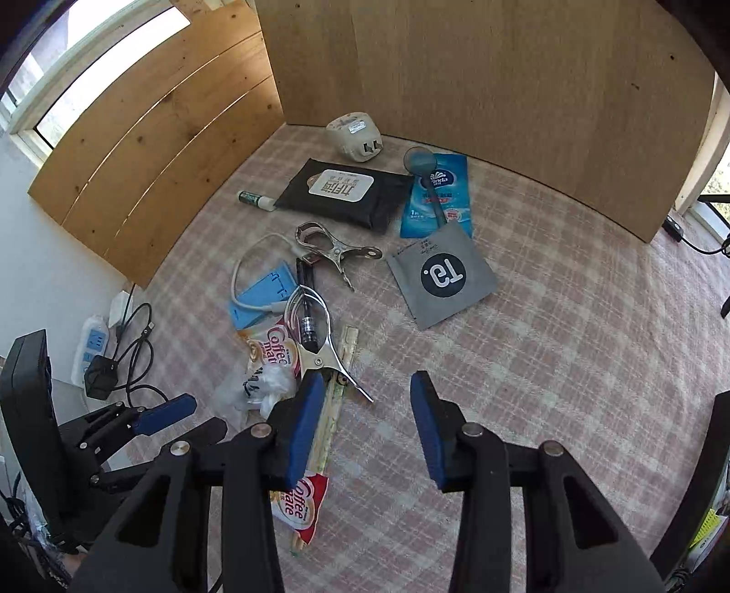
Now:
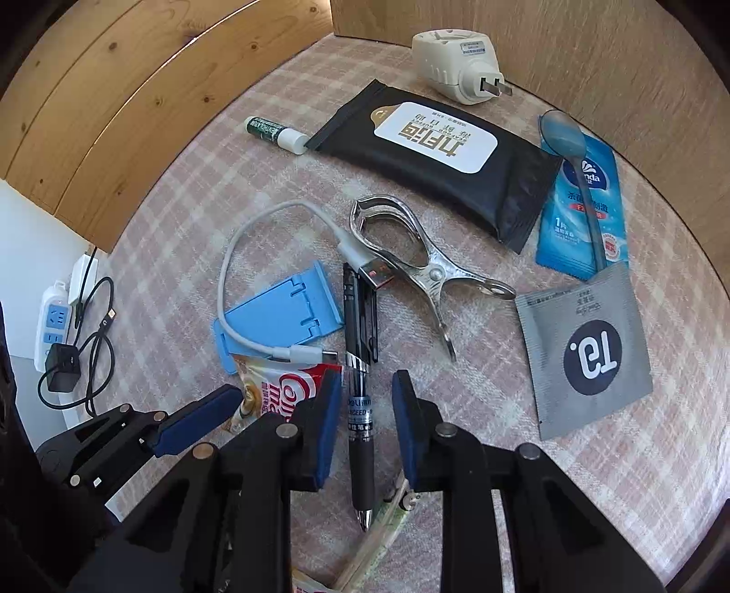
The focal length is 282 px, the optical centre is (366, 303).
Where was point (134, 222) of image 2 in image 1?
[164, 266]
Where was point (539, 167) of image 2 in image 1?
[400, 186]
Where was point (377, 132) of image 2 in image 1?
[310, 191]
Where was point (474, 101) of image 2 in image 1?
[365, 158]
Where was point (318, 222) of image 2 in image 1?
[284, 243]
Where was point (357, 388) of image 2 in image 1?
[305, 313]
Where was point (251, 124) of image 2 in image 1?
[241, 196]
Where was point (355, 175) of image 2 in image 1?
[302, 217]
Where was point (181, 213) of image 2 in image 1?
[201, 253]
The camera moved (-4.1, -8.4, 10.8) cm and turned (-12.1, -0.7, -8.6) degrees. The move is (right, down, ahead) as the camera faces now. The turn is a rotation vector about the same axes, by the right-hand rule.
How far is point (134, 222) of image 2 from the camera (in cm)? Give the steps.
Match in image 1: (164, 266)
Lens distortion: too large to triangulate
Depth by eye ≈ 20.1 cm
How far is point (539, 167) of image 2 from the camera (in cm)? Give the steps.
Match in image 1: (400, 186)
Lens distortion: too large to triangulate
Depth by eye ≈ 12.2 cm
